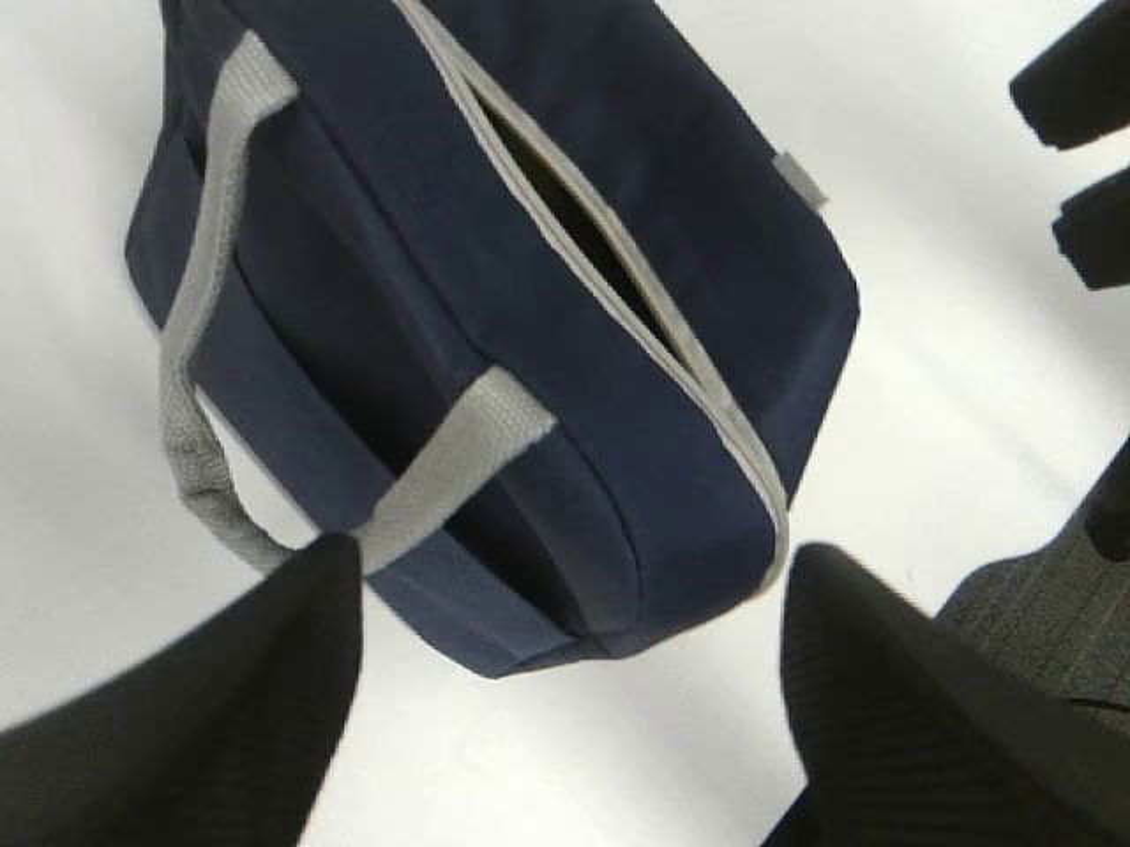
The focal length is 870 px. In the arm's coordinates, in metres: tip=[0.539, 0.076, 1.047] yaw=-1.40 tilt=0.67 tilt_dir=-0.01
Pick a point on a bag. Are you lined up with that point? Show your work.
Bag: at (629, 389)
Spot straight below the gripper: (484, 654)
Error right in the picture ≈ 0.021 m
Error up in the picture ≈ 0.057 m
Picture right, in the arm's axes = (cos(yaw), sin(yaw)) = (cos(-1.40), sin(-1.40)) = (0.170, -0.985)
Picture up, in the arm's axes = (-sin(yaw), cos(yaw)) = (0.985, 0.170)
Move = error right × picture right + error up × picture up = 0.021 × (0.170, -0.985) + 0.057 × (0.985, 0.170) = (0.060, -0.011) m
Goal = tip + move = (0.539, 0.076) + (0.060, -0.011) = (0.599, 0.065) m
Length of the move = √(0.060² + (-0.011)²) = 0.061 m
Lined up (within 0.02 m)? 0.061 ≥ 0.02, so no
